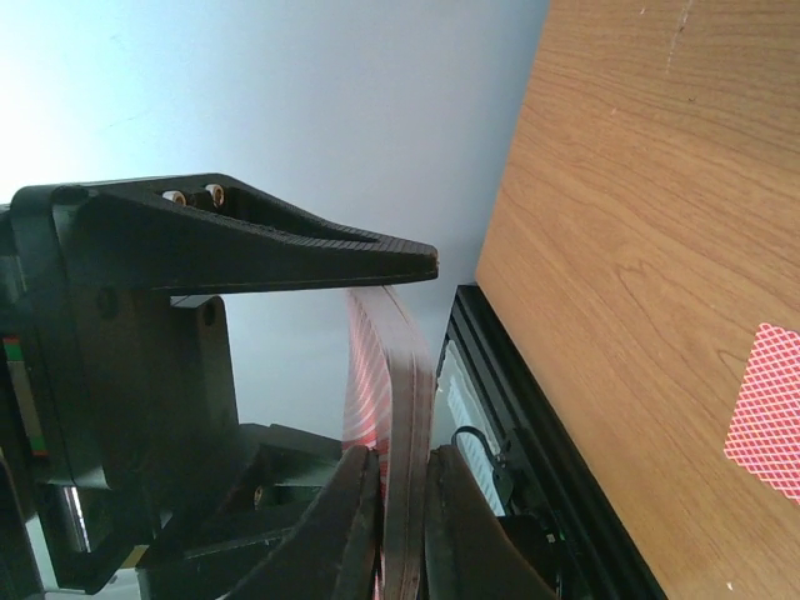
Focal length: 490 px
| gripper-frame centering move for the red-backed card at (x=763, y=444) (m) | 0.147 to the right, 0.069 down |
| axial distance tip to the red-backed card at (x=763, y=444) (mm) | 86 |
